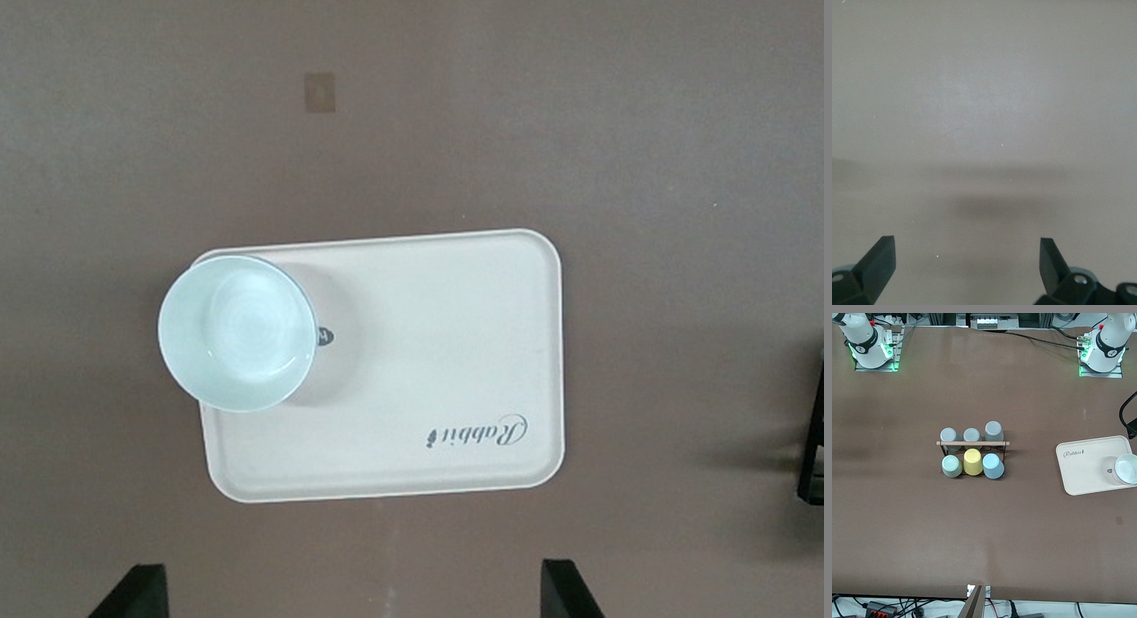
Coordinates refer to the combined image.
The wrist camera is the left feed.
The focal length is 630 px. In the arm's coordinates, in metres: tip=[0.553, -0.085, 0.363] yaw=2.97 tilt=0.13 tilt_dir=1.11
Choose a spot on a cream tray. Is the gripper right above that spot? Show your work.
Cream tray: at (425, 411)
Spot straight below the gripper: (401, 315)
Gap right in the image ≈ 0.019 m
Gap up in the image ≈ -0.083 m
Image right, in the arm's axes = (cos(yaw), sin(yaw)) = (cos(2.97), sin(2.97)) = (-0.985, 0.171)
Image up, in the arm's axes = (-sin(yaw), cos(yaw)) = (-0.171, -0.985)
Move = gap right * image right + gap up * image up = 0.019 * (-0.985, 0.171) + (-0.083) * (-0.171, -0.985) = (-0.005, 0.085) m
New position = tip + move = (0.553, -0.085) + (-0.005, 0.085) = (0.548, 0.000) m
Distance to move = sqrt((-0.005)^2 + 0.085^2) = 0.085 m
Lined up (within 0.02 m)? 0.085 >= 0.02, so no
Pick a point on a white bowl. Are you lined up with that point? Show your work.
White bowl: at (238, 335)
Spot straight below the gripper: (401, 315)
Gap right in the image ≈ -0.134 m
Gap up in the image ≈ -0.012 m
Image right, in the arm's axes = (cos(yaw), sin(yaw)) = (cos(2.97), sin(2.97)) = (-0.985, 0.171)
Image up, in the arm's axes = (-sin(yaw), cos(yaw)) = (-0.171, -0.985)
Move = gap right * image right + gap up * image up = -0.134 * (-0.985, 0.171) + (-0.012) * (-0.171, -0.985) = (0.134, -0.011) m
New position = tip + move = (0.553, -0.085) + (0.134, -0.011) = (0.687, -0.096) m
Distance to move = sqrt(0.134^2 + (-0.011)^2) = 0.134 m
Lined up (within 0.02 m)? 0.134 >= 0.02, so no
